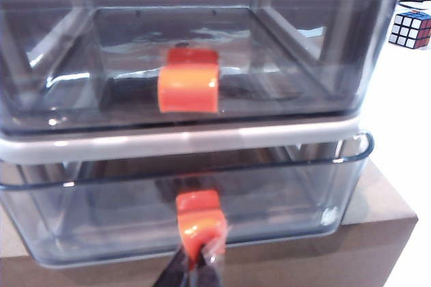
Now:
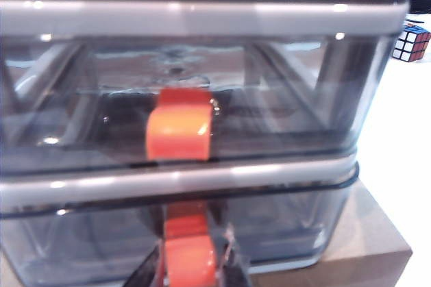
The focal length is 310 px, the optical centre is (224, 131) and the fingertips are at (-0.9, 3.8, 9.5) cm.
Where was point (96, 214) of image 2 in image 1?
[109, 185]
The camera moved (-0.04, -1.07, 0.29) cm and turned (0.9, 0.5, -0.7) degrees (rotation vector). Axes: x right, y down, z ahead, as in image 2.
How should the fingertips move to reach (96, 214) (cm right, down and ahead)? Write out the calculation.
In image 1: (109, 185)
Lens distortion: small
Corrected for the turn = (109, 185) rotated by (-0.9, -0.5, 0.7) degrees = (105, 189)
Shift in y = 189 - 214 = -25 px
Pixels from centre = 189 - 131 = 58 px
Depth = (focal length · move down - pixels from centre · move ahead) / shift = (310 · (-1.07) - 58 · 0.29) / (-25) = (-331.7 - 16.82) / (-25) = -348.52 / (-25) = 13.9 cm
Right of the camera = (x - centre x) · depth / focal length = (96 - 224) · 13.9 / 310 = -5.7 cm
Down from the camera = (y - centre y) · depth / focal length = (214 - 131) · 13.9 / 310 = 3.7 cm
Offset = (right, down, depth) - fingertips = (-5.7, 3.7, 13.9) - (-0.9, 3.8, 9.5) = (-4.8, -0.1, 4.4) cm
Between the fingers? no
